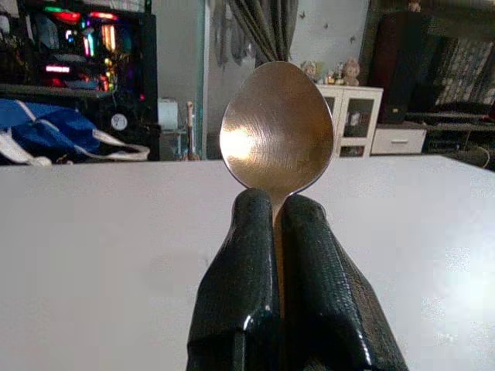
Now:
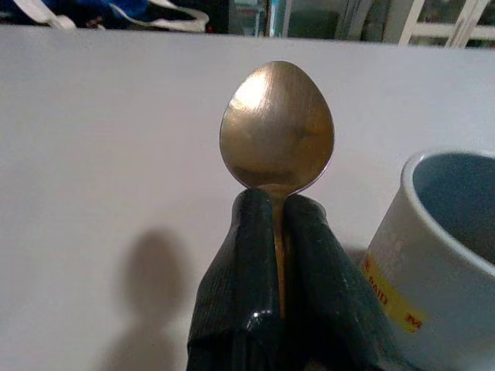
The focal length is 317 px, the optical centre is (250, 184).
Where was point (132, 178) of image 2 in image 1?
[129, 245]
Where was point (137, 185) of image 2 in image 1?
[133, 248]
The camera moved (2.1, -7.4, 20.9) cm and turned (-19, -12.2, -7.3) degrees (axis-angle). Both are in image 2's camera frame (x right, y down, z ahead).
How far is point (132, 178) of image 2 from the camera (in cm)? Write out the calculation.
In image 1: (129, 245)
Lens distortion: small
Without the rotation = (129, 245) rotated by (19, 12.2, 7.3) degrees = (202, 127)
Parallax in x = 202 − 132 = 70 px
Pixels from centre = 202 − 250 = -48 px
Depth = (focal length × move right − pixels from centre × move ahead) / parallax = (317 × 2.1 − (-48) × 20.9) / 70 = (665.7 − (-1003.2)) / 70 = 1668.9 / 70 = 23.8 cm
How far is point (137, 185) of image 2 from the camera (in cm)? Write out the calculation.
In image 1: (133, 248)
Lens distortion: small
Without the rotation = (133, 248) rotated by (19, 12.2, 7.3) degrees = (206, 131)
Parallax in x = 206 − 137 = 69 px
Pixels from centre = 206 − 250 = -44 px
Depth = (focal length × move right − pixels from centre × move ahead) / parallax = (317 × 2.1 − (-44) × 20.9) / 69 = (665.7 − (-919.6)) / 69 = 1585.3 / 69 = 23.0 cm
